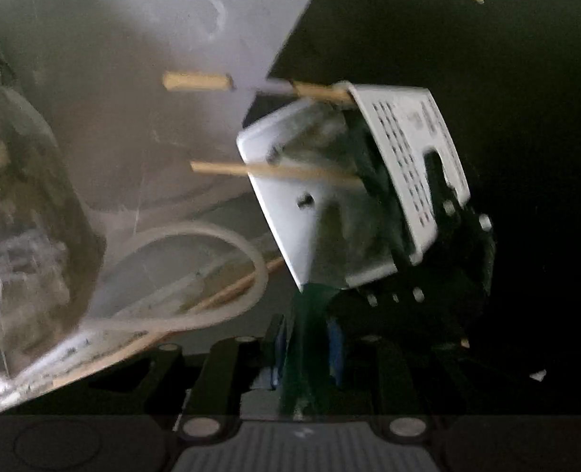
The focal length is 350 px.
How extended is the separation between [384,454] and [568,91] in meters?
0.31

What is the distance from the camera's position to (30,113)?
7.11 inches

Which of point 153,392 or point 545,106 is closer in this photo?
point 153,392

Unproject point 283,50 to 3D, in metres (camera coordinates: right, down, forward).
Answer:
(-0.011, -0.225, 0.388)

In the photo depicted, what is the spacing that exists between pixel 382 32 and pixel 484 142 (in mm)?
147

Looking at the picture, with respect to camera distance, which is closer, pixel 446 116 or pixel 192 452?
pixel 192 452

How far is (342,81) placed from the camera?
0.35 meters

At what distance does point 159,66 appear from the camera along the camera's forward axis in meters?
0.33

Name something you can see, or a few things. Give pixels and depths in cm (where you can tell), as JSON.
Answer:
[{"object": "white hose", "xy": [260, 277]}, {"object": "black table", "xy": [561, 124], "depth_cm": 22.4}, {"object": "caddy", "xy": [281, 205]}]

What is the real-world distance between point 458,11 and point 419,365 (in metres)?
0.31

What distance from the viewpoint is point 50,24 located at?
194 mm

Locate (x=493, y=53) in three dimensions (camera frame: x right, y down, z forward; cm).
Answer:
(17.4, -16.1, 24.2)

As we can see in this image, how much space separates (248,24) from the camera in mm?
352

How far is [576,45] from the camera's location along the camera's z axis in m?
0.18

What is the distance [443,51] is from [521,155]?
0.12m

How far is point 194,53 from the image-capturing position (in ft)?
1.14

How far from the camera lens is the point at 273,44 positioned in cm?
39.9
